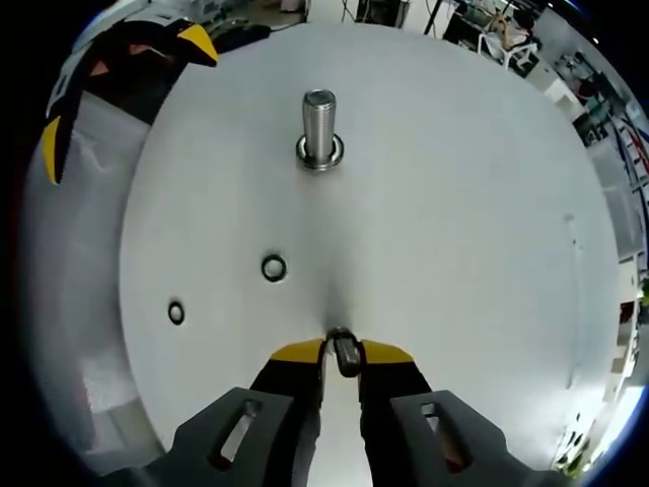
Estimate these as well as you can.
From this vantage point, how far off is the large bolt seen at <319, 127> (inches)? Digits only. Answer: 4.4
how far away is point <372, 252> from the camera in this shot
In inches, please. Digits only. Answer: 5.8
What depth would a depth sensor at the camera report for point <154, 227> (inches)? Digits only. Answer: 5.7
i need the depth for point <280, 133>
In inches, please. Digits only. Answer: 6.6
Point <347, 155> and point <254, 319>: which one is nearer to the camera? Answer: point <254, 319>
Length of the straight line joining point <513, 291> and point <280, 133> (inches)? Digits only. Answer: 10.3
